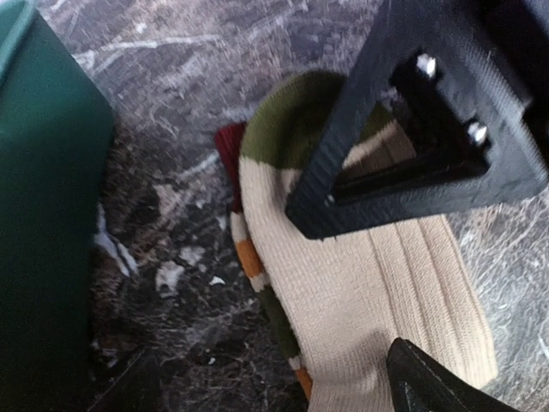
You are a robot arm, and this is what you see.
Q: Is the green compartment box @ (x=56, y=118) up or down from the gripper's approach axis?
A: up
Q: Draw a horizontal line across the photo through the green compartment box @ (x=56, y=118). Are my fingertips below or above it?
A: below
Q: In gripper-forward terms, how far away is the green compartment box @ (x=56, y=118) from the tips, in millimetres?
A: 33 mm
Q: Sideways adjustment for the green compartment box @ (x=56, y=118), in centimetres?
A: left 8.4 cm
